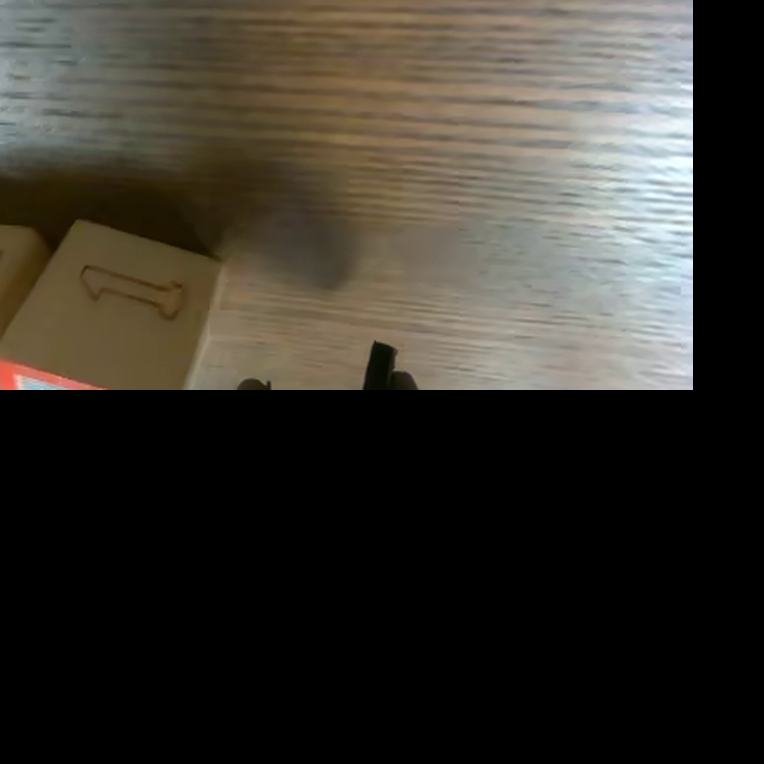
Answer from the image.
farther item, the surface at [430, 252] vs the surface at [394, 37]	the surface at [430, 252]
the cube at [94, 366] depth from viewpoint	3.3 inches
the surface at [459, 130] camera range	3.2 inches
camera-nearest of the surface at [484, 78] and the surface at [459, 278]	the surface at [484, 78]
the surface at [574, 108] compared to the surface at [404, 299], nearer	the surface at [574, 108]
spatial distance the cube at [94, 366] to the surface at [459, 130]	2.6 inches
